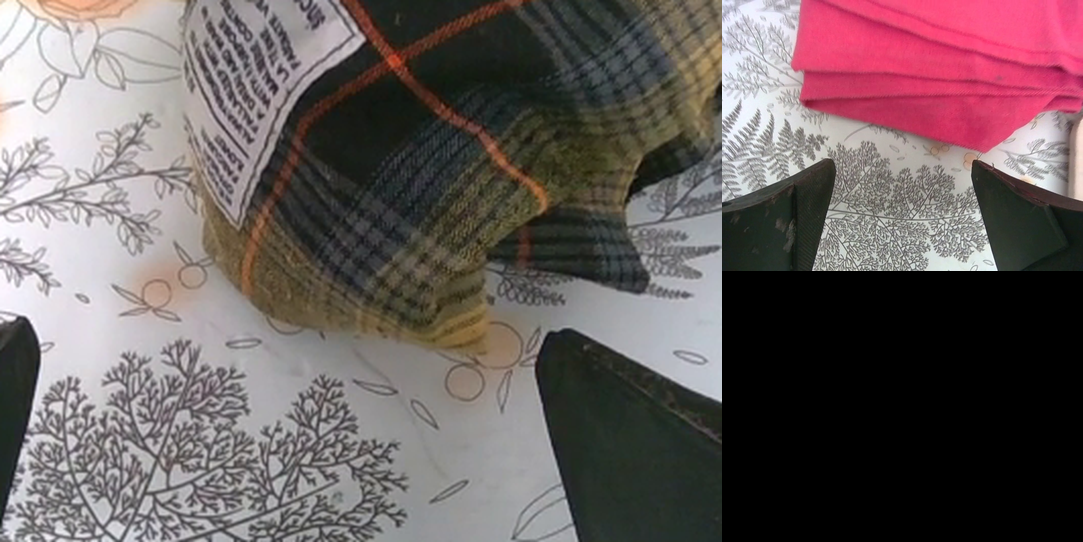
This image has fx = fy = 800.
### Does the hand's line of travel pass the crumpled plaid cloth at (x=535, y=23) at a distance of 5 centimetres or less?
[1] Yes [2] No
[2]

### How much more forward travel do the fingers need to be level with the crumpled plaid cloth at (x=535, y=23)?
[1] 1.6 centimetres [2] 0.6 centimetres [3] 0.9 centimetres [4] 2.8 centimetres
[4]

